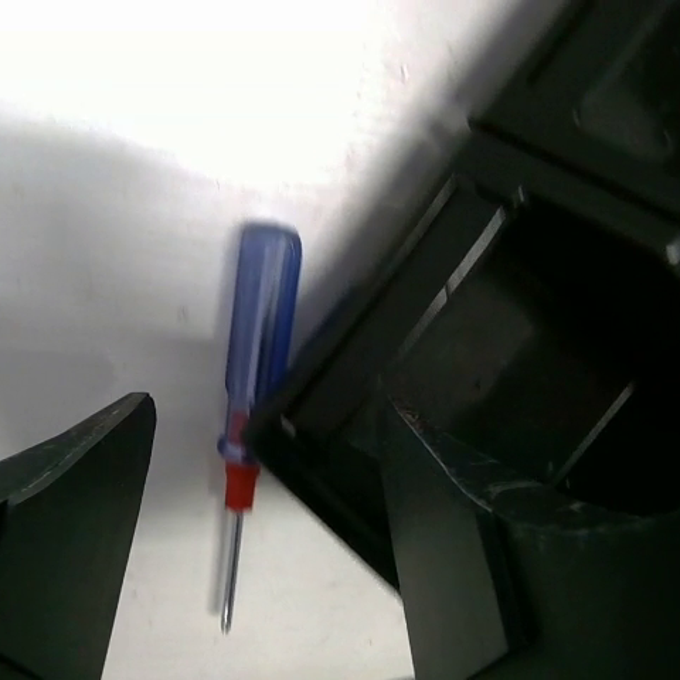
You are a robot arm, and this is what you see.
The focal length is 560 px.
Query: distance left right from fingers to the screwdriver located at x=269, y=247?
Result: Right 0.1 cm
Query: Along the tool's pointing axis, how far past the tip is the screwdriver?
Result: 4.9 cm
